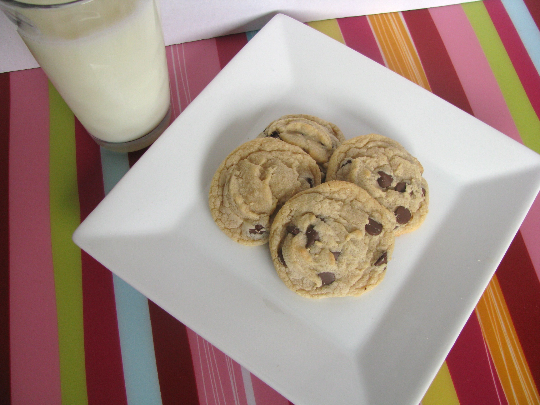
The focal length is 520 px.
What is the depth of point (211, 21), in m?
0.408
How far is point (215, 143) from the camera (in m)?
0.351
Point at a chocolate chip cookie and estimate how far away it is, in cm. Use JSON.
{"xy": [332, 241], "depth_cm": 30.7}
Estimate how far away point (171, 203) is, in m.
0.333
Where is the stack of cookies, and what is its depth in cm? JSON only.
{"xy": [319, 211], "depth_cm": 30.9}
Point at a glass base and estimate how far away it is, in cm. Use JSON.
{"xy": [138, 141], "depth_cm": 36.1}
